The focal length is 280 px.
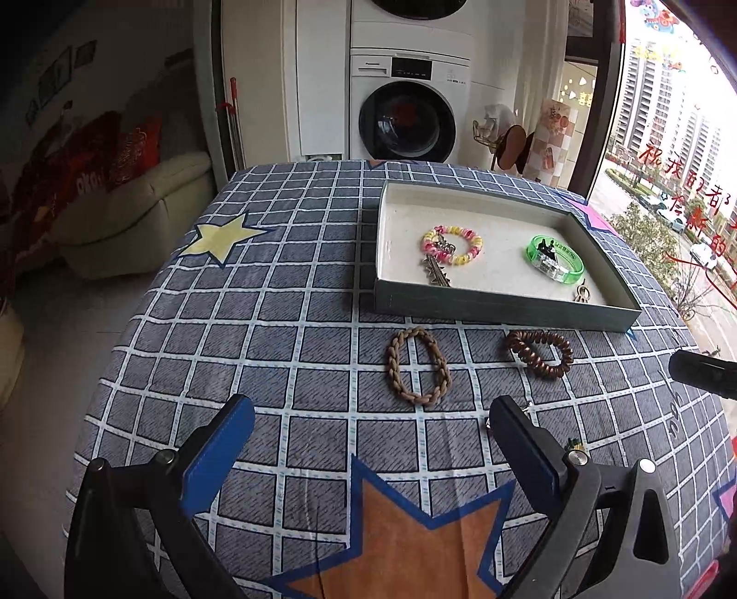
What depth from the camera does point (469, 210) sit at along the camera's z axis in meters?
0.36

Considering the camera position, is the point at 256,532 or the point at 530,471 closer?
the point at 530,471

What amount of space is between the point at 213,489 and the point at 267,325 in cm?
16.5

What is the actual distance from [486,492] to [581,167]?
1.41 meters

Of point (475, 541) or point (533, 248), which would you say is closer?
point (475, 541)

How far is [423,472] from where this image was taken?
14.9 cm

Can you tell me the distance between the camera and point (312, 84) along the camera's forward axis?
1028 mm

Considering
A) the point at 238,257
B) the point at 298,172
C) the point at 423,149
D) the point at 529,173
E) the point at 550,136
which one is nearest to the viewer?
the point at 238,257

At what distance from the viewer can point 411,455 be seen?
15.7cm

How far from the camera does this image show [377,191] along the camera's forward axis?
1.292ft

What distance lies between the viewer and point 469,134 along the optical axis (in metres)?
1.21

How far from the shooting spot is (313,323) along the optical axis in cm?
22.3

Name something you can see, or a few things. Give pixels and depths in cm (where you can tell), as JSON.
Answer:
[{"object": "brown coil hair tie", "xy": [540, 353]}, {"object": "beige clip", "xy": [582, 292], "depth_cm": 25.3}, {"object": "silver hairpin", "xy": [436, 272], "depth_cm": 25.7}, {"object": "pink-and-yellow bead bracelet", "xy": [452, 245]}, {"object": "green bangle", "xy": [555, 260]}, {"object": "shallow tray", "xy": [501, 307], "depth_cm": 21.2}]

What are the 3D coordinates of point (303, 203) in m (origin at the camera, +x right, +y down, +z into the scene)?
(-0.095, -0.155, 0.366)

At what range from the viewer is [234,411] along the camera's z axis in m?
0.09

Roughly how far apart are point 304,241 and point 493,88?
1.48 meters

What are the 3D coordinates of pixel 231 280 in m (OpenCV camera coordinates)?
(-0.139, -0.034, 0.256)

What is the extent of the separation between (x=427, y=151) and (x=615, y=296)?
118.6cm
